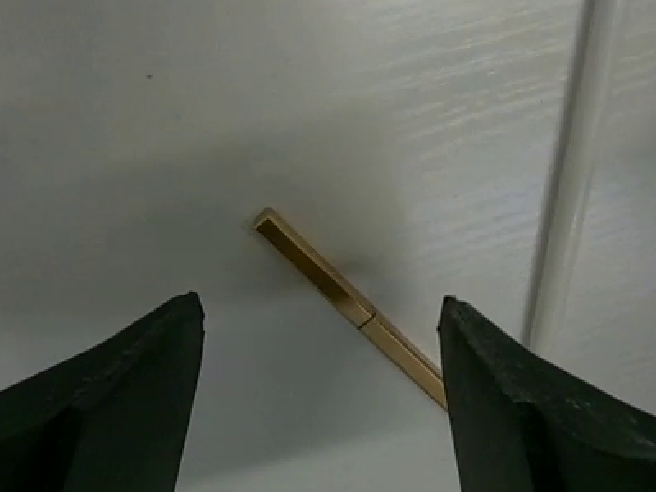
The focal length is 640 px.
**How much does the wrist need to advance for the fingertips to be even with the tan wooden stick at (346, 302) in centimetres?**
about 1.3 cm

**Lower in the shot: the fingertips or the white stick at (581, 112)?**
the fingertips

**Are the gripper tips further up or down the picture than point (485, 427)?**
up

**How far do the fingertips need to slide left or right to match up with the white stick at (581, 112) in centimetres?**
6.5 cm to the right

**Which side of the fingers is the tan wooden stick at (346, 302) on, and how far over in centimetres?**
0.6 cm to the right

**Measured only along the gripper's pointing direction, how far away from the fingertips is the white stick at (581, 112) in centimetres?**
about 4.3 cm

